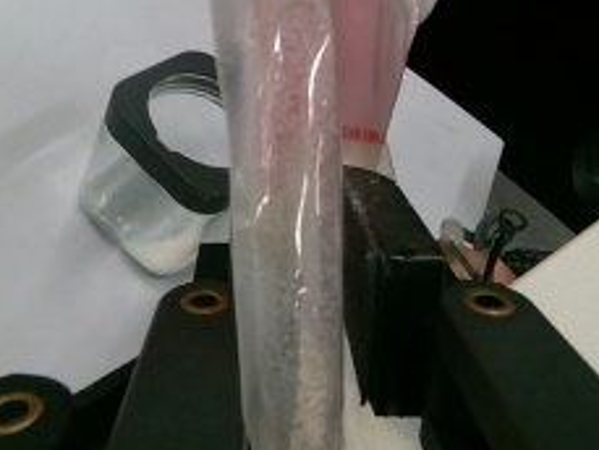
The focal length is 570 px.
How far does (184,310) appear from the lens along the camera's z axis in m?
0.075

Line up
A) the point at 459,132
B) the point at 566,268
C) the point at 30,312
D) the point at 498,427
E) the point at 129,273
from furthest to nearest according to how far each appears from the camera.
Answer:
1. the point at 459,132
2. the point at 129,273
3. the point at 30,312
4. the point at 566,268
5. the point at 498,427

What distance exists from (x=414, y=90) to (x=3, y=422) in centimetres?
48.9

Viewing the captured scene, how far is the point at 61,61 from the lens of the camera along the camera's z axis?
340mm

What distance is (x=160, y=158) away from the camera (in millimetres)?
234

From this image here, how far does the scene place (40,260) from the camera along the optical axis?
27.1 cm

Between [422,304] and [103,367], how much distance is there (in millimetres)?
217

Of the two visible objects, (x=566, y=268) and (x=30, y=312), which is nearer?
(x=566, y=268)

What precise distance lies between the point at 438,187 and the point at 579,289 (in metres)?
0.336

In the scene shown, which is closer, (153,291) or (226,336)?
(226,336)

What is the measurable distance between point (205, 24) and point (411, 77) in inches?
7.80

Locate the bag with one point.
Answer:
(275, 90)

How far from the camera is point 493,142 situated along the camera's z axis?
1.728 feet

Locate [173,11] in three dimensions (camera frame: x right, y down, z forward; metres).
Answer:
(-0.094, -0.160, 0.414)

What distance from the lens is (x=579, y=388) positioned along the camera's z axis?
0.062 m

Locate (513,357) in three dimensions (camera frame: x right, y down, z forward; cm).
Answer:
(2.4, 1.5, 6.7)

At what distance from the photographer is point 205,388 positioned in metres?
0.061

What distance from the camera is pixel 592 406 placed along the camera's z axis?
0.194ft
